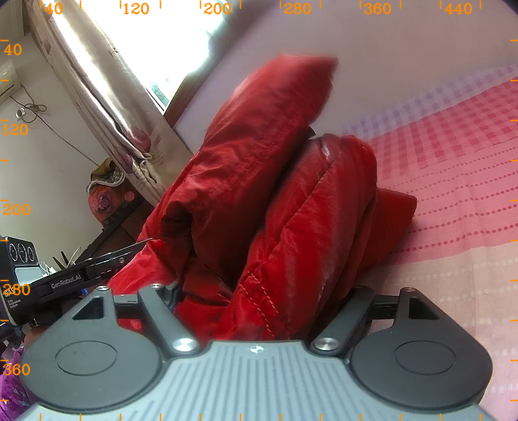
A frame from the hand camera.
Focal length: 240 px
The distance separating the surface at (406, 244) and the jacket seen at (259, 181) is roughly 15.3 cm.
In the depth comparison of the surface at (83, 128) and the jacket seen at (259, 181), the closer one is the jacket seen at (259, 181).
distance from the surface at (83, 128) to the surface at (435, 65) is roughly 185.3 cm
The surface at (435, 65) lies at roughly 25.9 cm from the camera.
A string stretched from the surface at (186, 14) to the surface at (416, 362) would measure 95.0 cm.
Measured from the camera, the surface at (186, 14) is 59.8 cm away.
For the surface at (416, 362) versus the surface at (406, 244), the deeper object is the surface at (406, 244).
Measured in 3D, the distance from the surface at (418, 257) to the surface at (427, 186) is 8.7 cm.
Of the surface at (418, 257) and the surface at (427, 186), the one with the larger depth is the surface at (427, 186).
